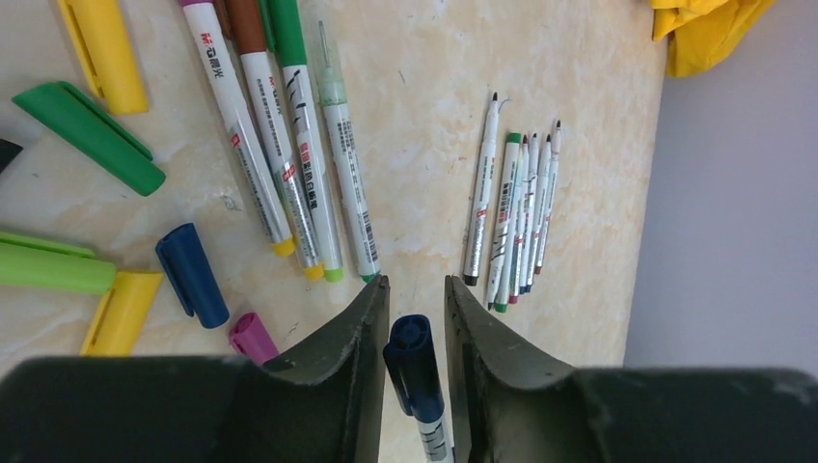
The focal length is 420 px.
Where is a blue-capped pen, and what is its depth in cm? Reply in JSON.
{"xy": [410, 361], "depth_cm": 11.7}
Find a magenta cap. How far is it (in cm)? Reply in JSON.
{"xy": [251, 341], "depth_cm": 17.5}
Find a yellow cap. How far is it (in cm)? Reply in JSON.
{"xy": [126, 303], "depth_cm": 13.9}
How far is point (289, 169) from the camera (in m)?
0.176
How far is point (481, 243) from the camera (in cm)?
29.6
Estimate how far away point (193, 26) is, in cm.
14.5
